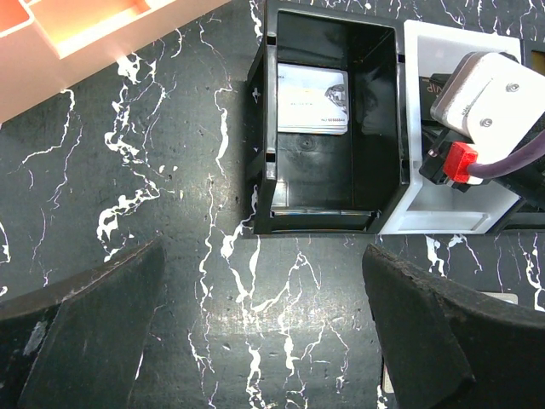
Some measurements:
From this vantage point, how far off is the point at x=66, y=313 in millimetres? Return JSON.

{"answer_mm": 77}

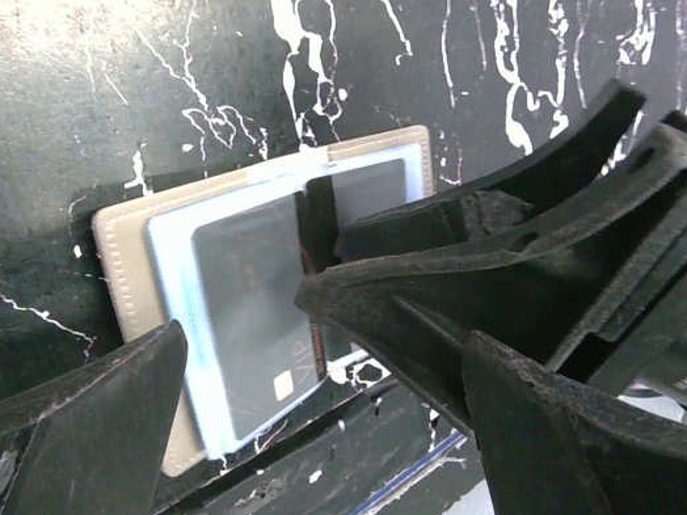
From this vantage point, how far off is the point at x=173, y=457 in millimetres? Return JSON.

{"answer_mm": 181}

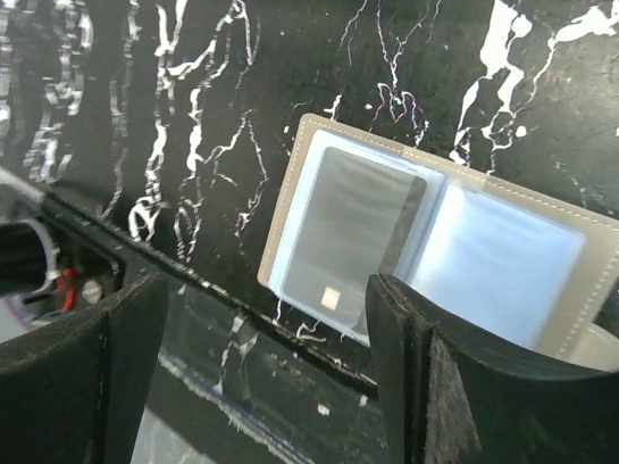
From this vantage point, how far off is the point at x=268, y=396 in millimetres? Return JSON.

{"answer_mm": 288}

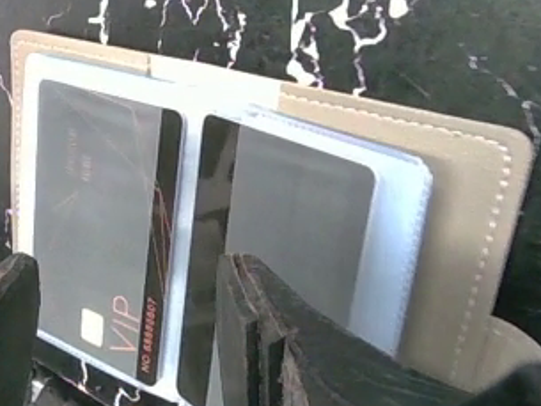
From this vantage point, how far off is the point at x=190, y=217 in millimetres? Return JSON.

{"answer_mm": 185}

